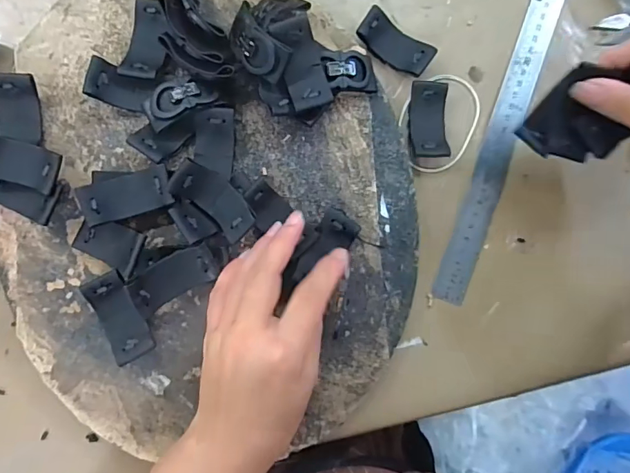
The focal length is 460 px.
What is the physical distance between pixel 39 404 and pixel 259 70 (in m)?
0.27

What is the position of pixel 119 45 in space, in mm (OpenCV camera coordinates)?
(-137, -134, 312)

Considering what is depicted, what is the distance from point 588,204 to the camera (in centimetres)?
36.4

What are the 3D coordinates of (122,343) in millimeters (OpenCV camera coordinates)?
(-125, 69, 299)

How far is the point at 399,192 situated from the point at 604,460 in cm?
104.6

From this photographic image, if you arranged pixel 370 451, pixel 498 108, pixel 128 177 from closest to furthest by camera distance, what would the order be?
pixel 128 177
pixel 498 108
pixel 370 451

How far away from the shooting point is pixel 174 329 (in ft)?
1.03

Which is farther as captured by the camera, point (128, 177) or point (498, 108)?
point (498, 108)

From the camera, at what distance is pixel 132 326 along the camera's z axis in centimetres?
30.2

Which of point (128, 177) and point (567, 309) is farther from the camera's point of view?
point (567, 309)

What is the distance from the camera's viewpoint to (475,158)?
0.35 m

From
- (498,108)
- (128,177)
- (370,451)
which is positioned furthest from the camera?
(370,451)

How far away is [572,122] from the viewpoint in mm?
293

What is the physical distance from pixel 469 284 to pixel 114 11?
0.33 m

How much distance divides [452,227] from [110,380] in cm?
26.3

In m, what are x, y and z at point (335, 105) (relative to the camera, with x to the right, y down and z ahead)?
(0.015, -0.094, 0.327)

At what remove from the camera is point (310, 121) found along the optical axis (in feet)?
1.01

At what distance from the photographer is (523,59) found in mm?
354

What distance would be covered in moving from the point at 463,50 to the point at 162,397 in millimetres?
335

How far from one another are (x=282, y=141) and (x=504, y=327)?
0.703ft

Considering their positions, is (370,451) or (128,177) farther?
(370,451)

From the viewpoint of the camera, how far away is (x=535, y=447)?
3.155 feet

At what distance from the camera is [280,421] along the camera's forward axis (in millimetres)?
266
